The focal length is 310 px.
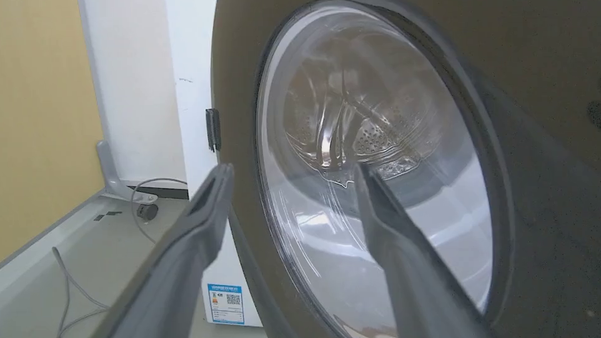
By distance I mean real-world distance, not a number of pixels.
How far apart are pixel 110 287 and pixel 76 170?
1.327 ft

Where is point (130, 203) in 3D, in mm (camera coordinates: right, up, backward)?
(-621, -126, -1110)

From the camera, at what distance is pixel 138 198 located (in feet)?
3.53

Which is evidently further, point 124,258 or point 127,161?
point 127,161

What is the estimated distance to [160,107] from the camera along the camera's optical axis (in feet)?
3.32

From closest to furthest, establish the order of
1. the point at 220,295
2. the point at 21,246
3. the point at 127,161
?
1. the point at 220,295
2. the point at 21,246
3. the point at 127,161

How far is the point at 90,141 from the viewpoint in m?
0.98

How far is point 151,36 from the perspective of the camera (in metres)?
0.91

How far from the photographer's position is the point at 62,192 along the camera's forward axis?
35.28 inches

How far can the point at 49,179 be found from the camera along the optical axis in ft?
2.79

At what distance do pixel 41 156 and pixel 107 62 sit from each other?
0.35 meters

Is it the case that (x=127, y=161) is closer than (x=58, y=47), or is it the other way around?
(x=58, y=47)

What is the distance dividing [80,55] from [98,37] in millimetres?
79

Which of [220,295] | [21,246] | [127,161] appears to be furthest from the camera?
[127,161]

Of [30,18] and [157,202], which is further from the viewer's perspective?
[157,202]

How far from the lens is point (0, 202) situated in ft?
2.35

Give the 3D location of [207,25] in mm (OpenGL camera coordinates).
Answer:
(-128, 195, -403)

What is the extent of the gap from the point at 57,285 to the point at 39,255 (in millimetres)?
155

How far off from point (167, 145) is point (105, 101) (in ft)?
0.81

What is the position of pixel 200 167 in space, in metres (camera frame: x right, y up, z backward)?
(-0.163, 0.002, -0.493)

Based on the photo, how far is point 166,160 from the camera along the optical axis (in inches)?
43.27

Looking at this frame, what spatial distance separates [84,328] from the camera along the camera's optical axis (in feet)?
2.20

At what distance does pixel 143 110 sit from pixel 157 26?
0.925 feet
